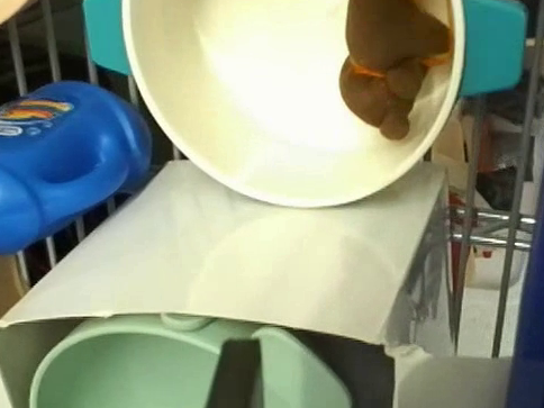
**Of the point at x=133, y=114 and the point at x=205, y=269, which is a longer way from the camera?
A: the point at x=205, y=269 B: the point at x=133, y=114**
B

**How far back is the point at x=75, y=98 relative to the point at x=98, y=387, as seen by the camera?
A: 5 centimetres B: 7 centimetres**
B

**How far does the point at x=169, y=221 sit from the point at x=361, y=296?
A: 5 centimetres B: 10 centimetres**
B

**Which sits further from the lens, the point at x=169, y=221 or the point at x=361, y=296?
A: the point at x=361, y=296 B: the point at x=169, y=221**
B

